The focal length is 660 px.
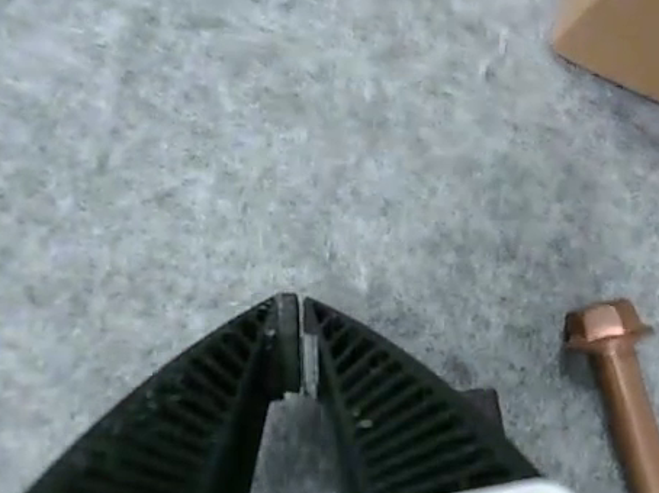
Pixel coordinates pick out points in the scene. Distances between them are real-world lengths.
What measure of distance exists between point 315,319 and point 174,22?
78 millimetres

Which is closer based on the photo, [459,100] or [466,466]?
[466,466]

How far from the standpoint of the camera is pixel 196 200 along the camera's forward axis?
14.1 cm

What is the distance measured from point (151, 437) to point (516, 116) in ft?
0.374

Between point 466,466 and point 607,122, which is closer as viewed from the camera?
point 466,466

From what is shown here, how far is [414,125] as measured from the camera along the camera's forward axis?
155 mm

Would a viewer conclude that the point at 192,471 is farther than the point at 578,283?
No

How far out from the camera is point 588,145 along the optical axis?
0.164 meters

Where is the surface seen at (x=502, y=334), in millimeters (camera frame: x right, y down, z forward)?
(39, 20, 149)

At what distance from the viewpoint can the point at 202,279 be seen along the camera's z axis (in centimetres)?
13.8

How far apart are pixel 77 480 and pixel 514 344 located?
0.097 m

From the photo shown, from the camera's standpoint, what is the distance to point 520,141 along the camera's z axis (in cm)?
16.1

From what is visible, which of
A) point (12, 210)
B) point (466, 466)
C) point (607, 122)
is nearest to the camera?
point (466, 466)

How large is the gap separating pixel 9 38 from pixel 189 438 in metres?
0.098

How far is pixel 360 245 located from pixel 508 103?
2.13 inches

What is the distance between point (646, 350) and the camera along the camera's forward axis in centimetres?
15.6

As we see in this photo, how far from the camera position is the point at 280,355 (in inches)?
4.68

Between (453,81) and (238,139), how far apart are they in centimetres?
5.6

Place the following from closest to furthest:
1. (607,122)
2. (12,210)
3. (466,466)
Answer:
1. (466,466)
2. (12,210)
3. (607,122)

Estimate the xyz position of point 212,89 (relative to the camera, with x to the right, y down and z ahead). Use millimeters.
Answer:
(-26, -36, 147)

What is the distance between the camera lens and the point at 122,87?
14.3 centimetres

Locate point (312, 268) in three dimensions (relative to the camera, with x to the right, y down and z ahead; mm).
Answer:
(-4, 5, 143)

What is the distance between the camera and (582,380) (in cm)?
15.1
